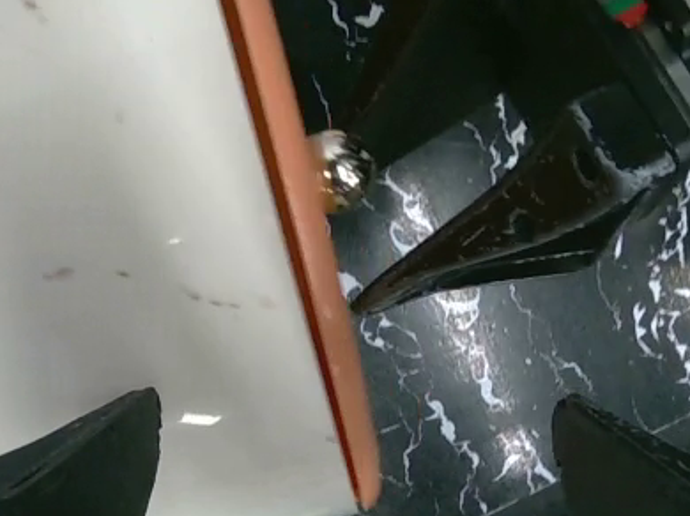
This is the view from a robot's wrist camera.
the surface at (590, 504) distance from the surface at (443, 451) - 307 millimeters
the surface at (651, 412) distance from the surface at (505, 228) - 319 millimeters
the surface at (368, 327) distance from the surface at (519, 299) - 94 millimeters
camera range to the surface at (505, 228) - 177 millimeters
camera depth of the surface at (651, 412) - 433 millimeters
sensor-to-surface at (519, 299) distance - 418 millimeters
